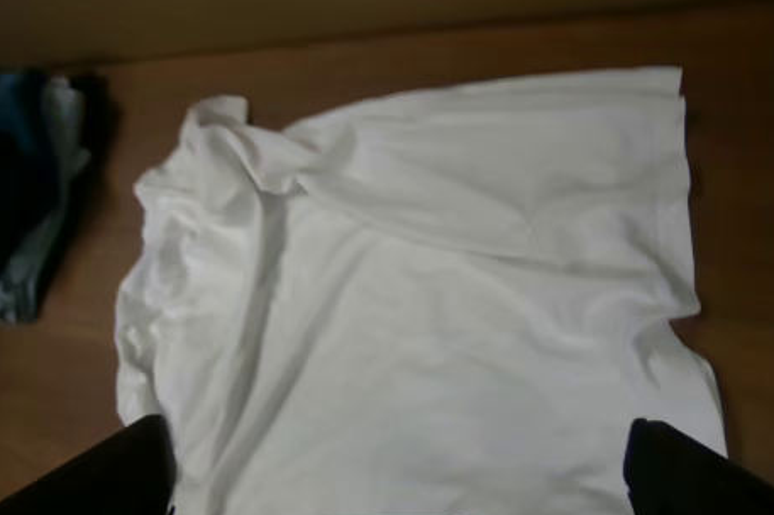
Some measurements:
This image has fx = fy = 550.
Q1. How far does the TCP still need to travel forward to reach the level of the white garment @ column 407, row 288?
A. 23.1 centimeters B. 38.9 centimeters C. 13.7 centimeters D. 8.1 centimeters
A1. B

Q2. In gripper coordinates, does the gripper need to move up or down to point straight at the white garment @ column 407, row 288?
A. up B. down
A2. B

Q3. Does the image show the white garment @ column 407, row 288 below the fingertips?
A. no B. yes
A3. A

